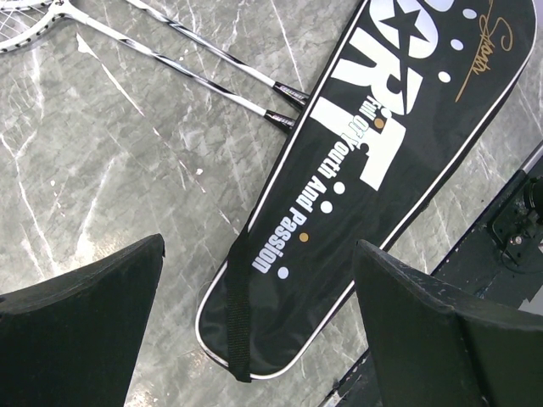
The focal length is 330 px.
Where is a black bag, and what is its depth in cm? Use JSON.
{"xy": [419, 74], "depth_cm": 39.8}
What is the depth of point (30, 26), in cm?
30.4
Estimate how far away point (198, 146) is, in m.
0.33
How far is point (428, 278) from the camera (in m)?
0.10
